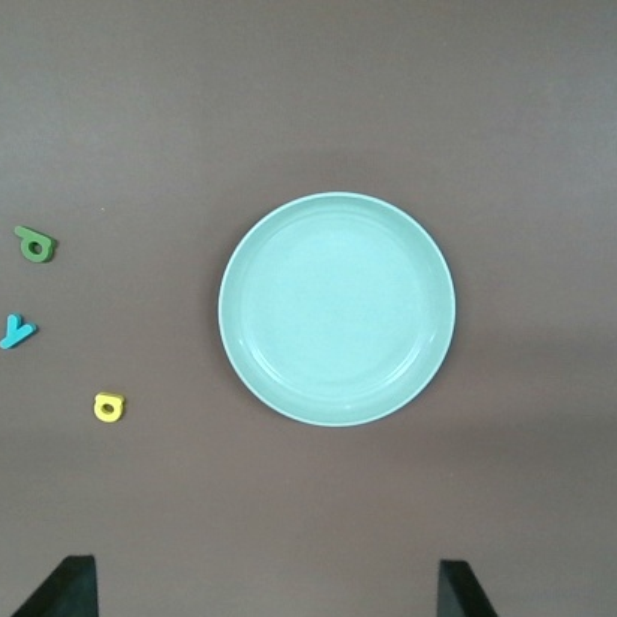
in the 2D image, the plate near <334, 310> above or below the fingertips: Above.
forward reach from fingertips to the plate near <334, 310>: 35 cm.
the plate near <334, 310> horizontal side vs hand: Right.
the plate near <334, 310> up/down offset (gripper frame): 6 cm up.
